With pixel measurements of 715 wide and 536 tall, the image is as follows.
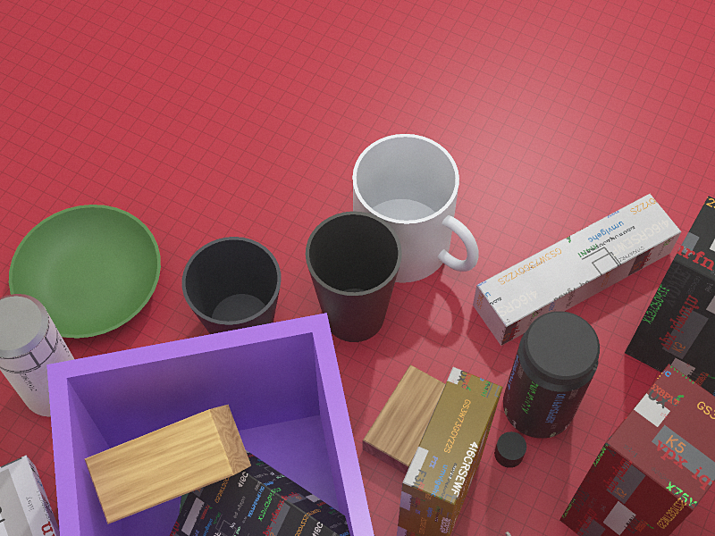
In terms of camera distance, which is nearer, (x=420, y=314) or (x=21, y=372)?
(x=21, y=372)

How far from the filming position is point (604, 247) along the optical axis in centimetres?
96.3

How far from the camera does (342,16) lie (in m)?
1.140

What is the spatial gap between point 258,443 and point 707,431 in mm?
370

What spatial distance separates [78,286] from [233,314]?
5.67 inches

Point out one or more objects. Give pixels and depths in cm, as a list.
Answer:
- jar (550, 373): 81.1 cm
- cup (354, 267): 95.8 cm

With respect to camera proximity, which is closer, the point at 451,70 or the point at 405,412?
the point at 405,412

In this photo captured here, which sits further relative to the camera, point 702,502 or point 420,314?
point 420,314

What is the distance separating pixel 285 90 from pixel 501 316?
0.334 m

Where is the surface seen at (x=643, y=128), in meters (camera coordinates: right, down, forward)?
(0.278, -0.136, 1.072)

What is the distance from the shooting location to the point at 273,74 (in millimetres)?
1104

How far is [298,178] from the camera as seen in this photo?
104.6cm

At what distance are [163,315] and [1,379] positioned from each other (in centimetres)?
14.8

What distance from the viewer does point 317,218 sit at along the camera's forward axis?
1025 mm

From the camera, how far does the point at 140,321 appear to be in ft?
3.202

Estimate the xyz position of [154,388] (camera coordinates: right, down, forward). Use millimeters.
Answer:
(-150, 89, 813)

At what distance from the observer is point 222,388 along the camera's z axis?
839mm

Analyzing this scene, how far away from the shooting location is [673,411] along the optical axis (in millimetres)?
733
